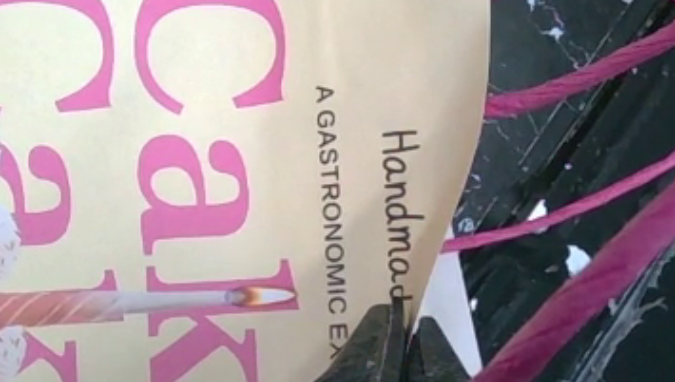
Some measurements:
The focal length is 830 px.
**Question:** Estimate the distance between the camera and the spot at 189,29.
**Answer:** 16.5 centimetres

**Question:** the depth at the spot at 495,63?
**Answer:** 33.4 centimetres

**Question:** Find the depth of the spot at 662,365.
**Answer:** 35.8 centimetres

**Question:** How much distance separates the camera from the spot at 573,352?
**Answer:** 34.5 centimetres

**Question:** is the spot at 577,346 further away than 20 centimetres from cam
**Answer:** yes

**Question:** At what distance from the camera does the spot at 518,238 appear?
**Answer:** 34.0 centimetres

